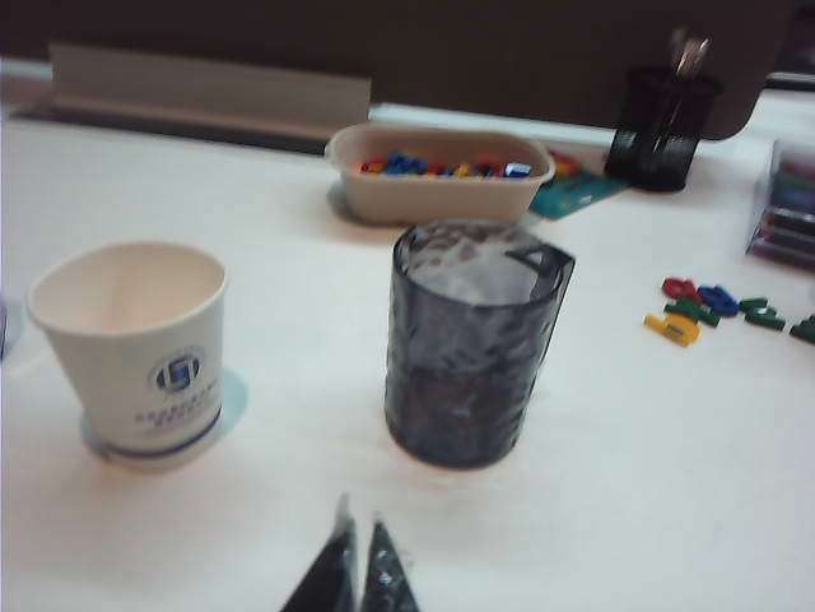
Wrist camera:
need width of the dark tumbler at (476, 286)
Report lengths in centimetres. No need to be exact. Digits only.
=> 7
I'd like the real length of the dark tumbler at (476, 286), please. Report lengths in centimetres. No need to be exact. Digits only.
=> 12
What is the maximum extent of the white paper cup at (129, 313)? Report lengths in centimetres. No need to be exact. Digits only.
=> 10
